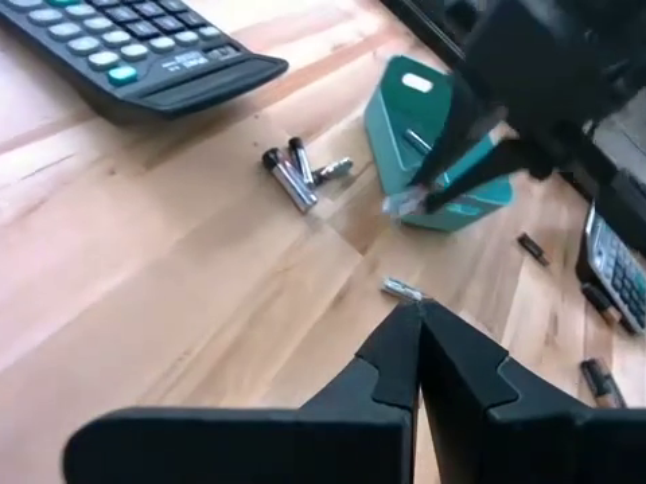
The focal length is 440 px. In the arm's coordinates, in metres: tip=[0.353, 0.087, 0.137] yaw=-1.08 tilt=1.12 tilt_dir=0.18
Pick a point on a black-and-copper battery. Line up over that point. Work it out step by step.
Black-and-copper battery: pixel (276, 163)
Going straight down, the gripper lands at: (237, 453)
Gap right in the picture ~ -0.017 m, ignoring height (the point only appears right of the landing spot because of the viewpoint)
Gap up in the picture ~ 0.185 m
Picture right, in the arm's axes = (cos(yaw), sin(yaw)) = (cos(-1.08), sin(-1.08)) = (0.471, -0.882)
Picture up, in the arm's axes = (-sin(yaw), cos(yaw)) = (0.882, 0.471)
Move = gap right * picture right + gap up * picture up = -0.017 * (0.471, -0.882) + 0.185 * (0.882, 0.471) = (0.155, 0.102) m
New position = tip + move = (0.353, 0.087) + (0.155, 0.102) = (0.508, 0.189) m
Length of the move = sqrt(0.155**2 + 0.102**2) = 0.186 m
Lined up before moving (within 0.02 m)? 0.186 >= 0.02, so no
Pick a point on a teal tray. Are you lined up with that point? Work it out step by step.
Teal tray: pixel (408, 106)
Going straight down, the gripper lands at: (237, 453)
Gap right in the picture ~ 0.093 m
Gap up in the picture ~ 0.325 m
Picture right, in the arm's axes = (cos(yaw), sin(yaw)) = (cos(-1.08), sin(-1.08)) = (0.471, -0.882)
Picture up, in the arm's axes = (-sin(yaw), cos(yaw)) = (0.882, 0.471)
Move = gap right * picture right + gap up * picture up = 0.093 * (0.471, -0.882) + 0.325 * (0.882, 0.471) = (0.330, 0.071) m
New position = tip + move = (0.353, 0.087) + (0.330, 0.071) = (0.683, 0.158) m
Length of the move = sqrt(0.330**2 + 0.071**2) = 0.338 m
Lined up (within 0.02 m)? 0.338 >= 0.02, so no
